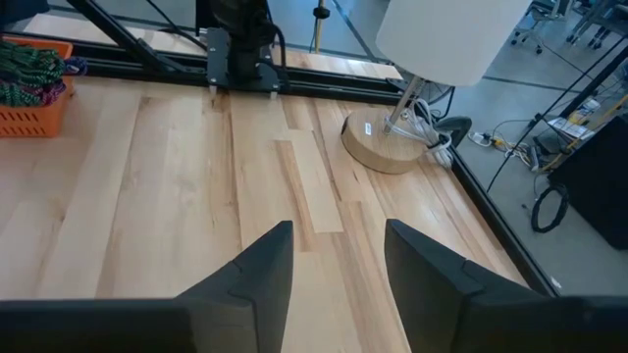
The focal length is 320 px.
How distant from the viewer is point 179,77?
0.543 metres

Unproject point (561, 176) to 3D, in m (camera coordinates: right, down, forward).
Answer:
(1.696, -0.015, 2.138)

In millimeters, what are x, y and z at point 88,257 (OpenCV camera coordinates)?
(-224, 80, 317)

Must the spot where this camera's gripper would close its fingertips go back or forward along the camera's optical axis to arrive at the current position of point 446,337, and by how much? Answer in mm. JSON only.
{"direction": "back", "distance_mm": 41}

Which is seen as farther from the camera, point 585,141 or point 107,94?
point 585,141

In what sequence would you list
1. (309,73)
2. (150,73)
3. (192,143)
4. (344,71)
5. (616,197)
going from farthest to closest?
(616,197) > (344,71) > (309,73) > (150,73) > (192,143)

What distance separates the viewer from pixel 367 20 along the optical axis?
362.1 centimetres

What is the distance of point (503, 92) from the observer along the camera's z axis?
10.488 feet

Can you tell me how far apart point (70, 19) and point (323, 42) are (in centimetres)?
255.1

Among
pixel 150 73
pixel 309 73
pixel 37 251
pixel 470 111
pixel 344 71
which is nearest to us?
pixel 37 251

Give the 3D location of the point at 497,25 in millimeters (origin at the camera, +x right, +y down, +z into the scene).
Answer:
(214, -176, 364)

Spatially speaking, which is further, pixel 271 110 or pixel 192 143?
pixel 271 110

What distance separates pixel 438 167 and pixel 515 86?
11.636ft

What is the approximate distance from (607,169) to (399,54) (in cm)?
224.8

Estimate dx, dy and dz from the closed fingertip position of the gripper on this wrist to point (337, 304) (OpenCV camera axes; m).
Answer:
(0.018, 0.121, 0.241)

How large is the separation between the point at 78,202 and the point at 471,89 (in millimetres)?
3362

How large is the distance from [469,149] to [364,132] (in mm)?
2065

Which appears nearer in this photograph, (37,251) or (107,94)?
(37,251)

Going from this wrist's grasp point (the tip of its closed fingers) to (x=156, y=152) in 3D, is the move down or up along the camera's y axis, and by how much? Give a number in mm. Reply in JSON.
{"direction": "up", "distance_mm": 54}

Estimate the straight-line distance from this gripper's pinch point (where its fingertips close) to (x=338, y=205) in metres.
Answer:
0.344

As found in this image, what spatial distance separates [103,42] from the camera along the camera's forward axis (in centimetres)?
54.7

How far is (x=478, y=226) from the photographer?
495 millimetres

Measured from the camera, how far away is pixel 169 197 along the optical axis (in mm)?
389

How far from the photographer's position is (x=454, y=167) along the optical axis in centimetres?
57.6

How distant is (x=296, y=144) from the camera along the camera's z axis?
518 mm

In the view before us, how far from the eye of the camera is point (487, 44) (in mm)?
379

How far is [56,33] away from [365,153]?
22.33 inches
